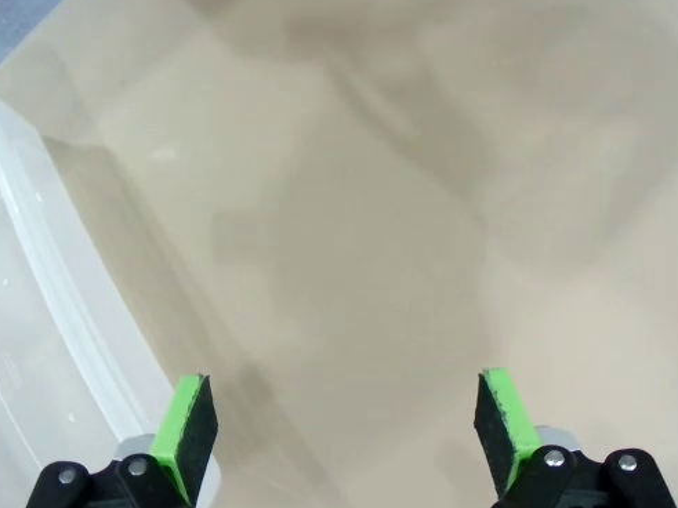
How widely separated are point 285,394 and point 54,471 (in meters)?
0.20

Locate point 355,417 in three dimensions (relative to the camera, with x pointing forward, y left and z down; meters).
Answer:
(0.276, -0.009, 0.094)

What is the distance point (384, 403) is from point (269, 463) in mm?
78

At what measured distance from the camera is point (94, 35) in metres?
0.32

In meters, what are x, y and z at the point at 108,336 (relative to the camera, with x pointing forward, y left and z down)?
(0.236, 0.118, 0.043)

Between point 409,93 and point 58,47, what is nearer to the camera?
point 409,93

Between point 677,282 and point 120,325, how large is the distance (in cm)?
34.0

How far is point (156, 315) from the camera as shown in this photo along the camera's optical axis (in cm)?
29.3

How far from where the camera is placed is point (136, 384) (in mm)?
230

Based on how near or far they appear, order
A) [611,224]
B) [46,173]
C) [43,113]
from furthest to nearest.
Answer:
[43,113], [46,173], [611,224]

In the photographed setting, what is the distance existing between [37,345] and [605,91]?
41.5 centimetres

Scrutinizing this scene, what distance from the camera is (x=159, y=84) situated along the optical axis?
0.30m

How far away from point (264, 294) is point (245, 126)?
4.06 inches

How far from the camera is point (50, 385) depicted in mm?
299

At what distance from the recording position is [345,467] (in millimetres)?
275

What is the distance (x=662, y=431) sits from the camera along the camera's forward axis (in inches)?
10.03

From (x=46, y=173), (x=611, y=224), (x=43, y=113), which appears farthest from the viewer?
(x=43, y=113)

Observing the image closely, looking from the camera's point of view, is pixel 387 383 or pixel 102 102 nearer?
pixel 387 383

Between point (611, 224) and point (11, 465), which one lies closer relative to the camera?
point (611, 224)

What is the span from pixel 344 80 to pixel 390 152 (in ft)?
0.18

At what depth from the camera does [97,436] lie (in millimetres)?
293

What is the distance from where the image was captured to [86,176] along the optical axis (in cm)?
30.6

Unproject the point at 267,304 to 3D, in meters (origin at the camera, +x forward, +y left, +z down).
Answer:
(0.286, 0.042, 0.029)
